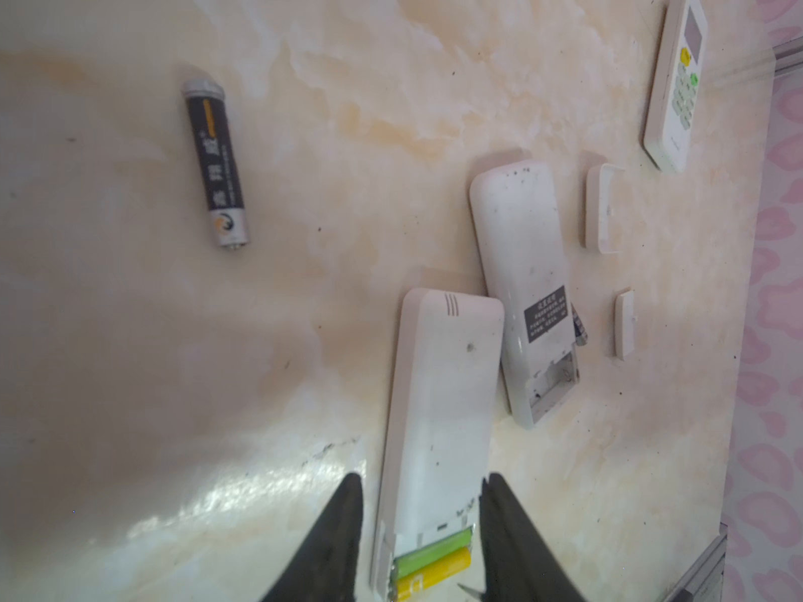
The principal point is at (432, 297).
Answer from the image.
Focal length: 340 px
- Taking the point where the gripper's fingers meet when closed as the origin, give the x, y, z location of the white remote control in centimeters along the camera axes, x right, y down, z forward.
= (1.0, -1.3, 4.8)
